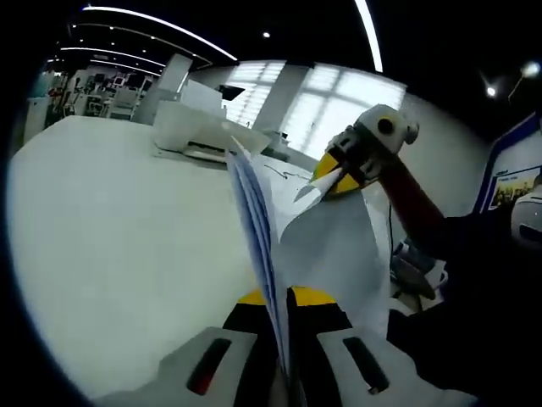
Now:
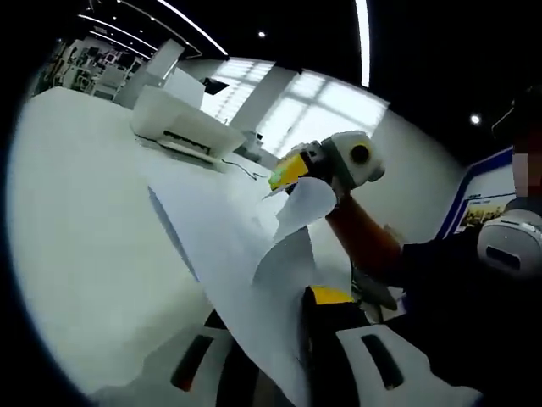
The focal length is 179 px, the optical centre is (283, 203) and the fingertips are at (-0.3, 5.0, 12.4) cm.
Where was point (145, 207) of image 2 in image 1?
[174, 215]
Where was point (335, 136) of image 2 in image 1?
[361, 116]
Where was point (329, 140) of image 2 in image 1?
[358, 122]
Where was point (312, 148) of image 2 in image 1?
[346, 135]
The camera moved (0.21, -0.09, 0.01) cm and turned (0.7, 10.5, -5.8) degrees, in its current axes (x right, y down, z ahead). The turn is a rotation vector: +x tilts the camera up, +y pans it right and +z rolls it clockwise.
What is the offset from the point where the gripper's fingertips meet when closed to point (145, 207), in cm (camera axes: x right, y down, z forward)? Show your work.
In image 1: (174, 215)
Lens distortion: too large to triangulate
Estimated depth: about 17.8 cm
Right of the camera: about -17.6 cm
Down from the camera: about 0.5 cm
From the fingertips = (right, down, depth) - fingertips = (-17.6, 0.5, 17.8) - (-0.3, 5.0, 12.4) = (-17.3, -4.5, 5.4) cm
Between the fingers? no
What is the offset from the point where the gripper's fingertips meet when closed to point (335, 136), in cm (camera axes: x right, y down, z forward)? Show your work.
In image 1: (361, 116)
Lens distortion: too large to triangulate
Estimated depth: about 21.6 cm
Right of the camera: about 6.9 cm
Down from the camera: about -8.8 cm
From the fingertips = (right, down, depth) - fingertips = (6.9, -8.8, 21.6) - (-0.3, 5.0, 12.4) = (7.2, -13.8, 9.2) cm
Between the fingers? no
